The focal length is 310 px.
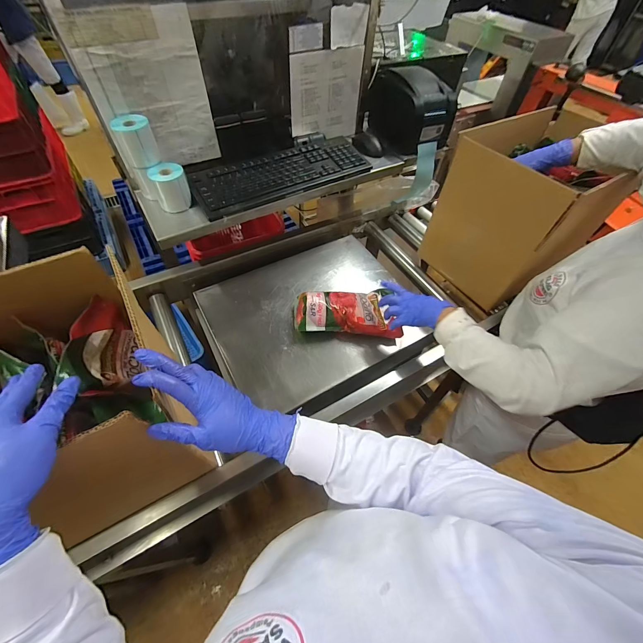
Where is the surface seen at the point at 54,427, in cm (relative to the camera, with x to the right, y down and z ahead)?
(-24.4, 9.7, 28.4)

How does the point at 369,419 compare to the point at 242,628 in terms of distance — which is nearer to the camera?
the point at 242,628

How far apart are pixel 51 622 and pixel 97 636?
0.042 metres

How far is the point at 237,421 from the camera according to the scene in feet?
1.182

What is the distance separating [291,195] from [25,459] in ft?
2.163

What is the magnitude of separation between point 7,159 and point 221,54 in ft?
3.702

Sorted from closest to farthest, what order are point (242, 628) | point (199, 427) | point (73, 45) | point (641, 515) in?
point (242, 628) < point (199, 427) < point (73, 45) < point (641, 515)

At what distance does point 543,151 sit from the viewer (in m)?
0.638

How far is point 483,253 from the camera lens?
2.578ft

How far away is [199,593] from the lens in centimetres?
110.9

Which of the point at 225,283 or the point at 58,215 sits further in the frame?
the point at 58,215

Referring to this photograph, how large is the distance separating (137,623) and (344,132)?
5.549ft

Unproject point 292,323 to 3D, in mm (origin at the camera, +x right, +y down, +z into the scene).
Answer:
(-73, 5, 775)

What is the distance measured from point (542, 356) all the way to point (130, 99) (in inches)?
35.16

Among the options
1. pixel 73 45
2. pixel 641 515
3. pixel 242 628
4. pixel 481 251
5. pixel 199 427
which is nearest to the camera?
pixel 242 628

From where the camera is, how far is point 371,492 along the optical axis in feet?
1.160

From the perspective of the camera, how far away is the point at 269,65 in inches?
44.77

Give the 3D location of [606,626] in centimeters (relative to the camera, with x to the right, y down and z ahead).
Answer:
(14.5, 15.5, 15.7)

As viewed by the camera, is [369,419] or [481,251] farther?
[369,419]

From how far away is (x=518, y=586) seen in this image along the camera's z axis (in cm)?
18.7

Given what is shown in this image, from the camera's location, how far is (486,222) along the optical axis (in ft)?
2.412

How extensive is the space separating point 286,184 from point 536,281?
591 mm

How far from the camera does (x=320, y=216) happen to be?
1035 mm
